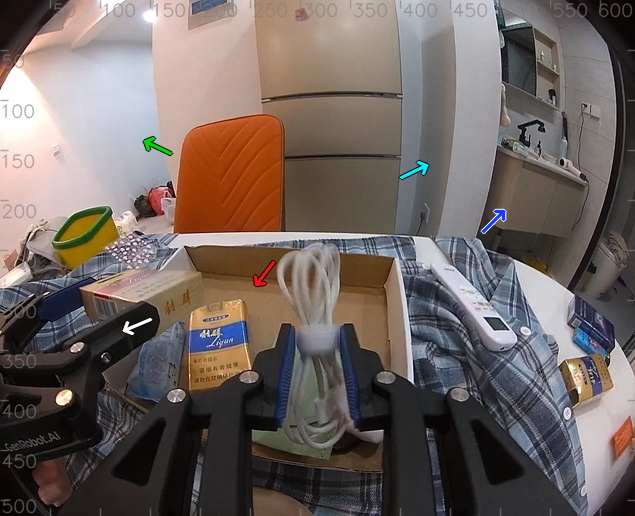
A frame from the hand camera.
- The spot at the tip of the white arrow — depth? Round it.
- 8 centimeters
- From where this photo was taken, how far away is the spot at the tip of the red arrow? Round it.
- 26 centimeters
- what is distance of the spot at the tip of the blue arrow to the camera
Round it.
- 96 centimeters
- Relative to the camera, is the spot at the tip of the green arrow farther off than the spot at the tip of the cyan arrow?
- Yes
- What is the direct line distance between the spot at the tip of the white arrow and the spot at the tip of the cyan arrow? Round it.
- 143 centimeters
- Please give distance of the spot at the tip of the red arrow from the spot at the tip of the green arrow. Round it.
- 328 centimeters
